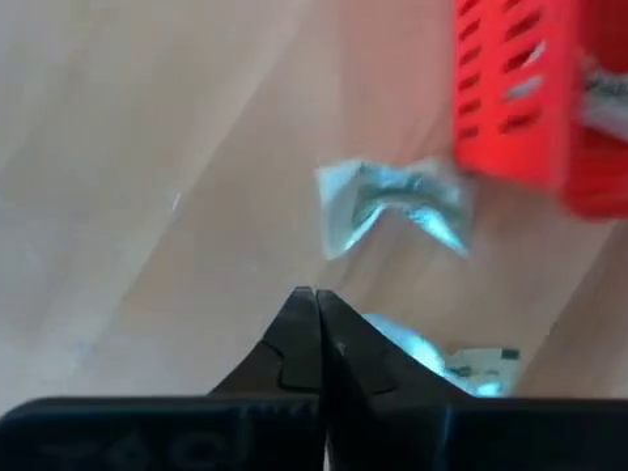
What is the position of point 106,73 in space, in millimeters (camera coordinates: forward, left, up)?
(107, 54, 42)

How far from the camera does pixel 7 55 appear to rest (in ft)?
0.327

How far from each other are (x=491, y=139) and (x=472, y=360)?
0.079 meters

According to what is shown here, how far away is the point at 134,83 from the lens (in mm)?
109

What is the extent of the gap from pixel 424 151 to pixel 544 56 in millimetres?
50

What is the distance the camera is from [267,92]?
12.0 cm

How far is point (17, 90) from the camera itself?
101mm

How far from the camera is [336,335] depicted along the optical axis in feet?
0.266

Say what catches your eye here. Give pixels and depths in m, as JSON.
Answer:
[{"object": "basket wall", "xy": [513, 79], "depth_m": 0.100}]

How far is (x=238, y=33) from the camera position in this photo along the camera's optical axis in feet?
0.380

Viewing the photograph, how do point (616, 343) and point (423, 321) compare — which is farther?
point (616, 343)

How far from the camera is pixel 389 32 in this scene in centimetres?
12.8

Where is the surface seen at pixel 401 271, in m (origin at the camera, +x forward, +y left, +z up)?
(0.139, -0.028, -0.012)

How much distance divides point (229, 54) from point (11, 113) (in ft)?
0.192

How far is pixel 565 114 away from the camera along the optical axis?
0.082 m

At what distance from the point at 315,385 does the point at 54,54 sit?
0.104m

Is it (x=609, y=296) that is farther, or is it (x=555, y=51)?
(x=609, y=296)

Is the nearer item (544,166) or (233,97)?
(544,166)
